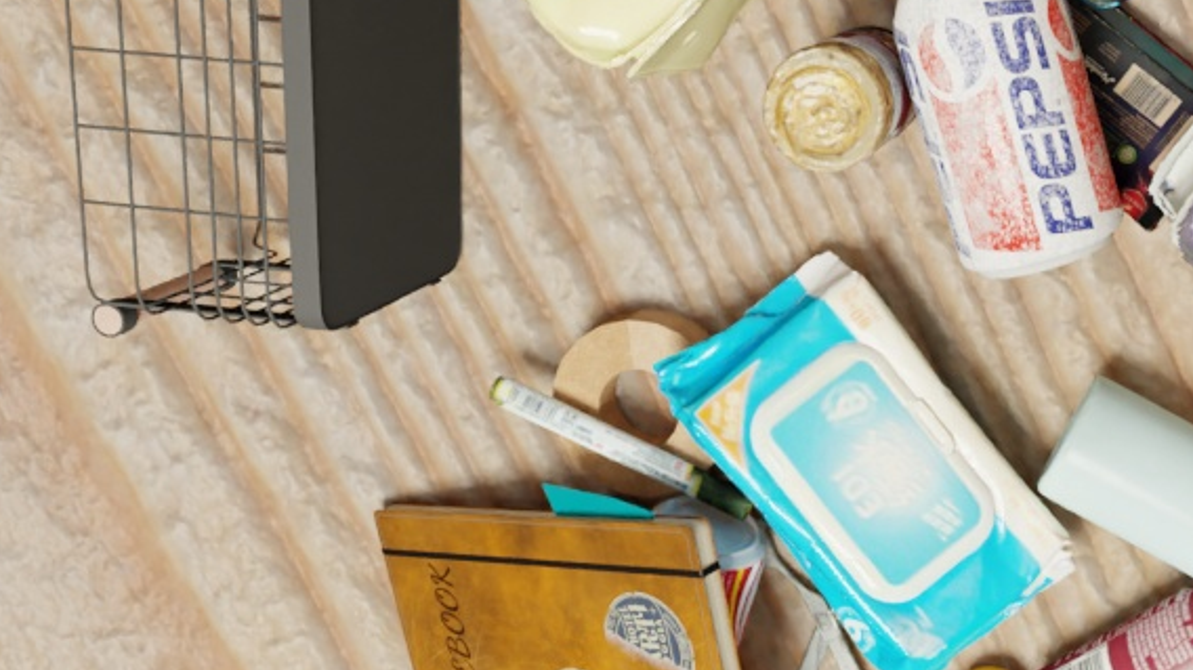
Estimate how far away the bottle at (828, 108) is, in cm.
88.6
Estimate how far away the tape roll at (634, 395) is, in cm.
99.4
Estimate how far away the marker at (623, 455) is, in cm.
97.8
